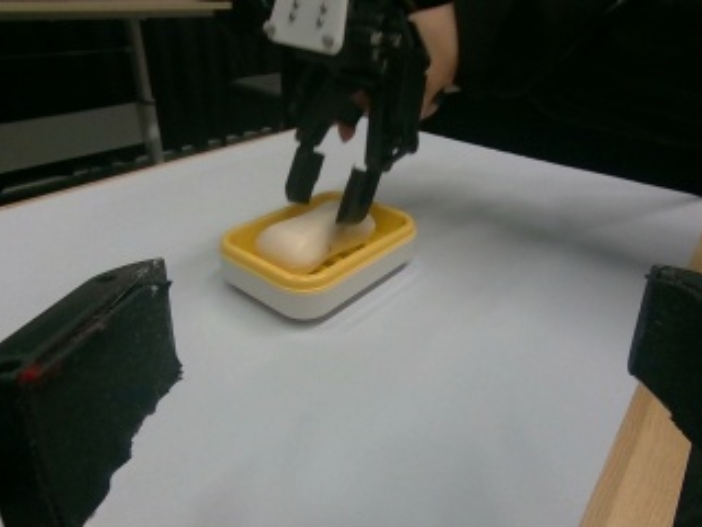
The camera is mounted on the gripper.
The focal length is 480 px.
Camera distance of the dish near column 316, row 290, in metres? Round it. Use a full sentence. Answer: The dish near column 316, row 290 has a depth from the camera of 0.29 metres.
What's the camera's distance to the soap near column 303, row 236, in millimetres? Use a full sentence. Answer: The soap near column 303, row 236 sits 321 millimetres from the camera.
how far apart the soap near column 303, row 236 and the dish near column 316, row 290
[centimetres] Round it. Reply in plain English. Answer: Straight-line distance, the soap near column 303, row 236 to the dish near column 316, row 290: 5 centimetres.
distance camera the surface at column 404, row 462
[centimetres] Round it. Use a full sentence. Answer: The distance between the lens and the surface at column 404, row 462 is 22 centimetres.
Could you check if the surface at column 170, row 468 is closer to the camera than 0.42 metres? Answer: yep
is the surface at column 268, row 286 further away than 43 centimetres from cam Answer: nope
